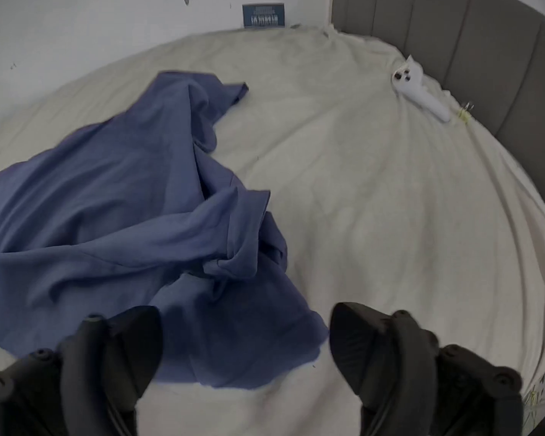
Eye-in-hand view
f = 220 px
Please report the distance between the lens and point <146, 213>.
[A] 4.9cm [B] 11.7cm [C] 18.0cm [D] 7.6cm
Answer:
C
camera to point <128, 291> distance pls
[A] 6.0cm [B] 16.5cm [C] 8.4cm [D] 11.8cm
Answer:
B
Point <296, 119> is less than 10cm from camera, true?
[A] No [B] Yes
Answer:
A
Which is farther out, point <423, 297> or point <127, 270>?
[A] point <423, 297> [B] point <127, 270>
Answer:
B
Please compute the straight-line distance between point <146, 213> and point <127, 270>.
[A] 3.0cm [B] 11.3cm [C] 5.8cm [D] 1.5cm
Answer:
C
